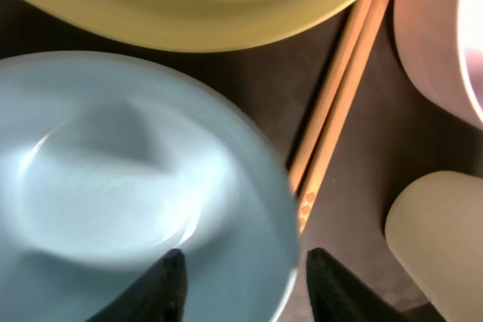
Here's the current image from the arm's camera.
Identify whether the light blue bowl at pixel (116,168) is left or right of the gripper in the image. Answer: Left.
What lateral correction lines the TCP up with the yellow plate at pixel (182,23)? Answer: 2.1cm left.
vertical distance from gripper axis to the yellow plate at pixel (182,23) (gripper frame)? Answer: 7.0cm up.
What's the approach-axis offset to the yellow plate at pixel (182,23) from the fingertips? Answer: 4.1cm.
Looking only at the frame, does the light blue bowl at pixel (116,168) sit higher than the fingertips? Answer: Yes.
